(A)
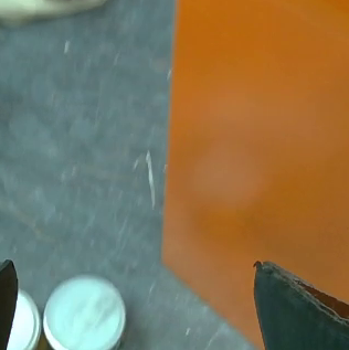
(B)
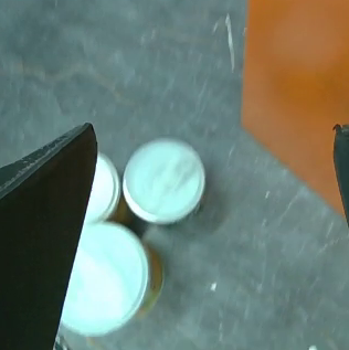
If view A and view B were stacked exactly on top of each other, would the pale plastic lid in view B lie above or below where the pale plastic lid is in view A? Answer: Above.
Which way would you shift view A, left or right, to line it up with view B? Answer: Right.
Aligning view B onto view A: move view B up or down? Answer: Down.
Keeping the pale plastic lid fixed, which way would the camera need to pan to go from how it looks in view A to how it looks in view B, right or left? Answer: Left.
